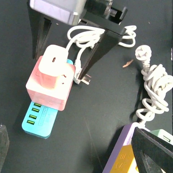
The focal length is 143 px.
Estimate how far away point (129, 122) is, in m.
0.287
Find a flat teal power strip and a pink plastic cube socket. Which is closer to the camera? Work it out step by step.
Flat teal power strip: pixel (37, 120), depth ≈ 21.9 cm
Pink plastic cube socket: pixel (48, 91), depth ≈ 19.0 cm
Depths: 19.0 < 21.9
Closer: pink plastic cube socket
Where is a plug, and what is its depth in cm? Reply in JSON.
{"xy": [53, 62], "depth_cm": 16.7}
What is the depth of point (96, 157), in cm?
25.2
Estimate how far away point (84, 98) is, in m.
0.295
